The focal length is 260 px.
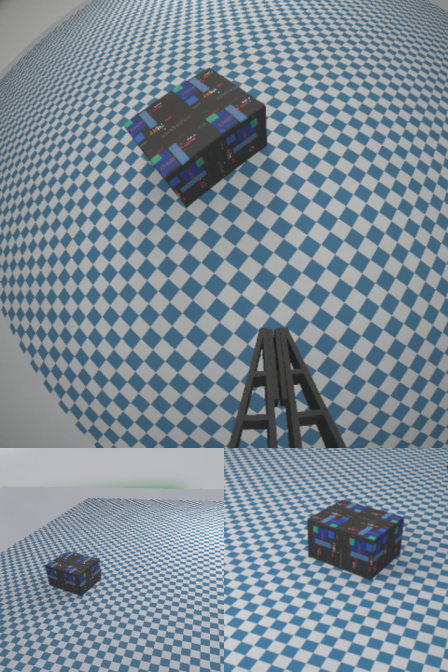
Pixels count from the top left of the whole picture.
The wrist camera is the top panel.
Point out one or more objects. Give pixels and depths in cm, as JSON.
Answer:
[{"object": "box", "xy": [200, 133], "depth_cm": 20.0}]

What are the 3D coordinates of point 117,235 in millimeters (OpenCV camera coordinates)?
(-109, 11, 251)

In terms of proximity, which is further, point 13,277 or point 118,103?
point 118,103

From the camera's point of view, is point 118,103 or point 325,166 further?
point 118,103

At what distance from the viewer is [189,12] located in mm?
390

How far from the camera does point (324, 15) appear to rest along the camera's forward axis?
0.33 meters

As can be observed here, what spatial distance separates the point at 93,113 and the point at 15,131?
21.5 centimetres

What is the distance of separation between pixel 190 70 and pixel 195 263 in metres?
0.26

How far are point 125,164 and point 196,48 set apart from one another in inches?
8.55

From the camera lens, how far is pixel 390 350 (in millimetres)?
173

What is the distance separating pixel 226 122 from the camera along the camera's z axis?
200mm

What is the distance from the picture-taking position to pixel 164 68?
1.082 feet

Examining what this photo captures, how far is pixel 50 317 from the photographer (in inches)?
9.25

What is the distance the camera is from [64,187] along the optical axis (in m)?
0.29

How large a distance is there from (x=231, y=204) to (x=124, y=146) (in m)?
0.15

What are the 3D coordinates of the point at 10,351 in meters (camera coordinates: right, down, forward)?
(-1.265, 0.731, 1.037)

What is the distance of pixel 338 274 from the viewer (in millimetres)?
204

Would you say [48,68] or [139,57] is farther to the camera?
[48,68]
